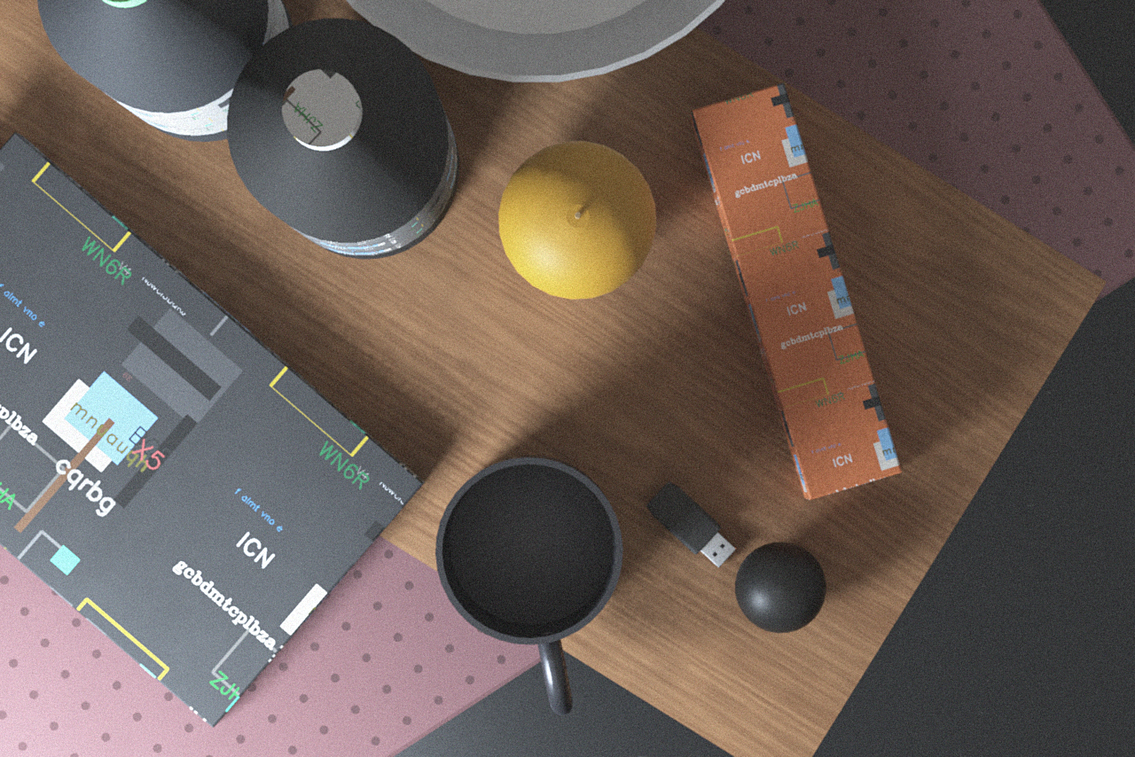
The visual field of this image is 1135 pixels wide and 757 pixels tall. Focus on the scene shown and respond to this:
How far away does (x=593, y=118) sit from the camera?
1642 millimetres

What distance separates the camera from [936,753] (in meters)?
2.27

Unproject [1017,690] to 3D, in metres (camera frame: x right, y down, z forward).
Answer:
(0.296, 0.205, 2.270)

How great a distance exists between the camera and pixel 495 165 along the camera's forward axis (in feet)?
5.38

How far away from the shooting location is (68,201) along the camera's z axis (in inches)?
63.79

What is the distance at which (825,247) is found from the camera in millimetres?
1604

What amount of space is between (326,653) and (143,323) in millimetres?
179

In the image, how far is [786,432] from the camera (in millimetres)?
1623

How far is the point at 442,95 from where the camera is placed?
164.2 cm

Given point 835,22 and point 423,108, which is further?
point 835,22

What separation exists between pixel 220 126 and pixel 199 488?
172mm

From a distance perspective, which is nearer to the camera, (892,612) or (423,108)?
(423,108)

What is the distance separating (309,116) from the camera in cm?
133.0

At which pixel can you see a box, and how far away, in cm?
(794,292), 160.3 cm

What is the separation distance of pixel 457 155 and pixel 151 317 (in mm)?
163

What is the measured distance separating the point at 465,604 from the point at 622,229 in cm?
18.6

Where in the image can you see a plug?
[690, 523]

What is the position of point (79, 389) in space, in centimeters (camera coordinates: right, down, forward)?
(-22.9, 0.5, 161.9)
